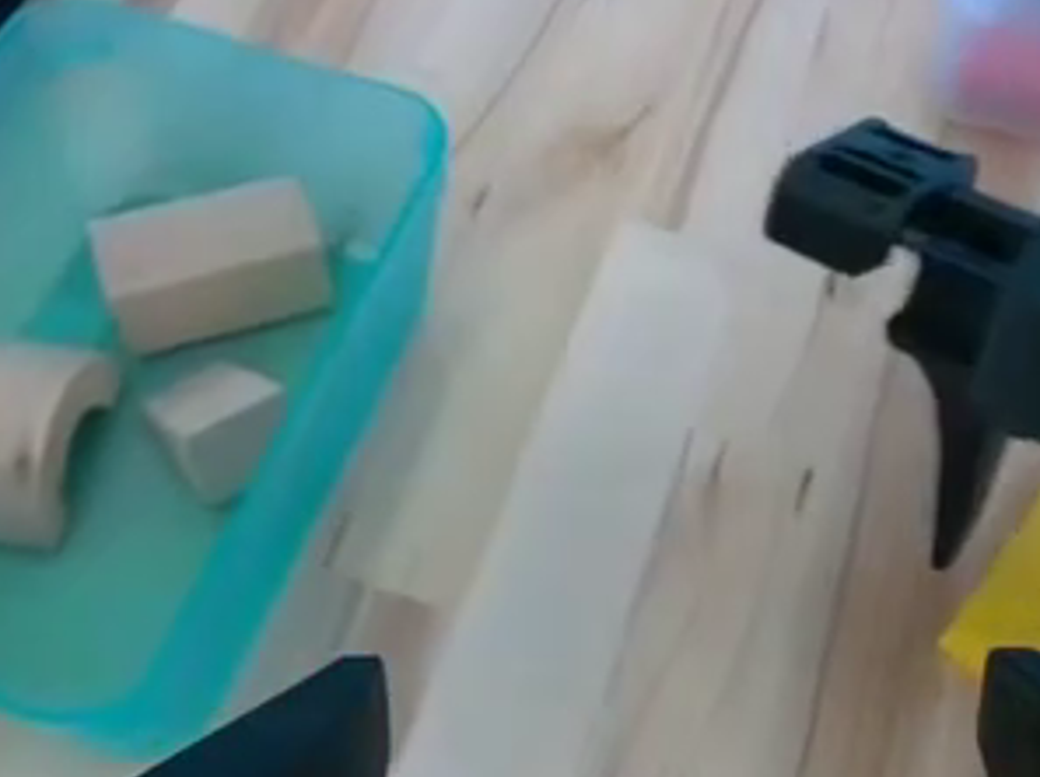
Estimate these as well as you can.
Which way should the gripper drift, right or left, to steer clear of the tan wooden block @ (211, 257)?
a: right b: left
a

In a selfie-style mirrored version of this photo, is the plain tan wood block @ (26, 390) on the right side?
a: yes b: no
a

Suppose something hits the tan wooden block @ (211, 257) on the side opposite the plain tan wood block @ (26, 390). Does the tan wooden block @ (211, 257) move right or left in the image?
a: left b: right
a

If the robot grabbed at the view's centre and missed the teal bin @ (113, 113), on which side of the teal bin @ (113, 113) did that attempt land, right or left?
a: right b: left
a

